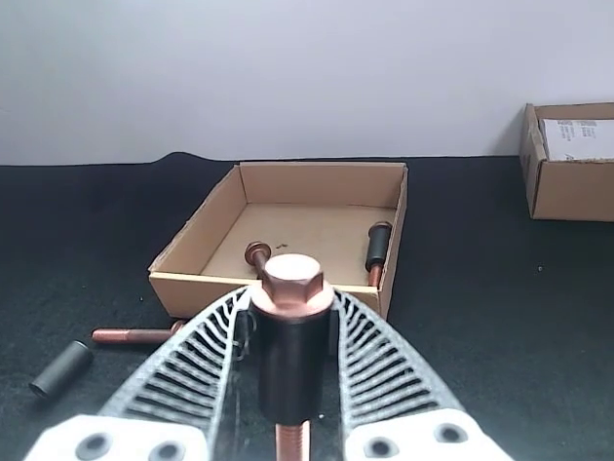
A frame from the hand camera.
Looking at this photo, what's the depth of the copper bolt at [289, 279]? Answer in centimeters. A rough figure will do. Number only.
11
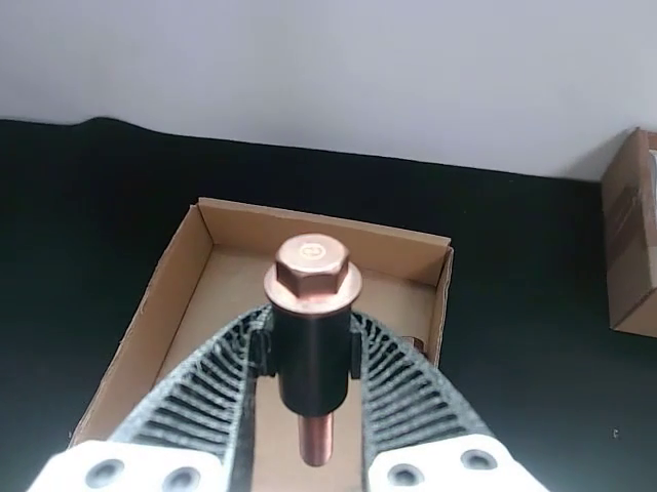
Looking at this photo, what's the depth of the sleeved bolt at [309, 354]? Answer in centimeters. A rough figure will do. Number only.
11
